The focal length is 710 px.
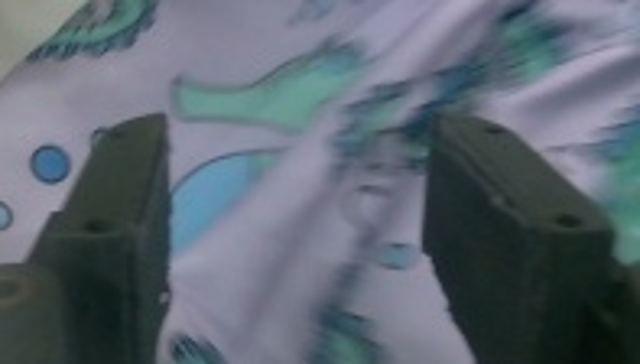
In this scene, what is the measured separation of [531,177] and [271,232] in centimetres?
9.4

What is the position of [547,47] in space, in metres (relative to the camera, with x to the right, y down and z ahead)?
(0.063, -0.038, 0.205)

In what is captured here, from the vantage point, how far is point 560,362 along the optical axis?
7.8cm

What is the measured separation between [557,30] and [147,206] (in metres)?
0.163

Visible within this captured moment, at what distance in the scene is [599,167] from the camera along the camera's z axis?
188 mm

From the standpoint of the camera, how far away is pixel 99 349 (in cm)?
7.3

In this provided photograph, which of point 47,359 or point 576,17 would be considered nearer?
point 47,359

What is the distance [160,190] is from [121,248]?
18 mm

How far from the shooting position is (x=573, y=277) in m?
0.075

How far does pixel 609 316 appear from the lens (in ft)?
0.245

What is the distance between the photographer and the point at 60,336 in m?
0.062

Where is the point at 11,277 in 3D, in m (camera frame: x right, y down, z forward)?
(-0.031, 0.010, 0.069)

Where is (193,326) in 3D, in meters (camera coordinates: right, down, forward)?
(-0.029, 0.032, 0.159)

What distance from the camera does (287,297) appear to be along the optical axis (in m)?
0.165

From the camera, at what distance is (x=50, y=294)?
0.219ft

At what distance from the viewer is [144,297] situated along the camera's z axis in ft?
0.246

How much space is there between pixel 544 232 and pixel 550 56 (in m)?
0.142

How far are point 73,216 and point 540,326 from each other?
0.165ft

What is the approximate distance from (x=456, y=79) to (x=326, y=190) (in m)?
0.052
